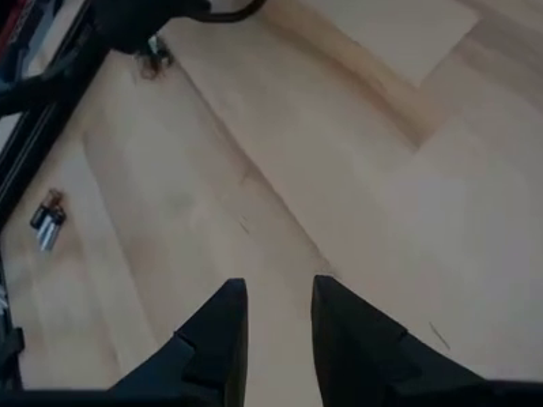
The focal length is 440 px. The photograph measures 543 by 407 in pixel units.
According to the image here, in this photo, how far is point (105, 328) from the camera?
0.346 m

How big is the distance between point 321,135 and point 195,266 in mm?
121

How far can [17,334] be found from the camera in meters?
0.428

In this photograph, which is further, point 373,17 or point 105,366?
point 105,366

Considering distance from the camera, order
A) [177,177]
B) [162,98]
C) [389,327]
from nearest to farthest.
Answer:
[389,327] → [177,177] → [162,98]

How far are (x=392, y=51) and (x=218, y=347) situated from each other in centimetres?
21.8

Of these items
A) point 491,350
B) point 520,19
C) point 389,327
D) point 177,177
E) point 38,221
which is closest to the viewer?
point 389,327

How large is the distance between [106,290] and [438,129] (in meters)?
0.277

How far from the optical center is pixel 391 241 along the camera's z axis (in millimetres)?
221

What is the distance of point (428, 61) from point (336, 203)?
0.275 ft

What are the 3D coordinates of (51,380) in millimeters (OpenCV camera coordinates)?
(-200, 161, 378)

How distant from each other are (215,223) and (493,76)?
176 mm

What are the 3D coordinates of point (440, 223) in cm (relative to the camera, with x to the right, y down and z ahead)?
(7.6, 0.9, 21.0)

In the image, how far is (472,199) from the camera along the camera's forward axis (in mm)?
204

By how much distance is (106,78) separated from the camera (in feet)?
1.448

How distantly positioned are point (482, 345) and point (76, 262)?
0.339 metres

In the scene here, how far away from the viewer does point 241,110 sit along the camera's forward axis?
1.009 feet

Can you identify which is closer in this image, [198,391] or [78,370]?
[198,391]

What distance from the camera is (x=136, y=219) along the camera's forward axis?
0.353m

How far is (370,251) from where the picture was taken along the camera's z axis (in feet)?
0.742

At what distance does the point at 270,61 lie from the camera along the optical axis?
302 millimetres

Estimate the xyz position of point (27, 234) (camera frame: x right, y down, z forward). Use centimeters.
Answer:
(-27.5, 3.5, 47.5)
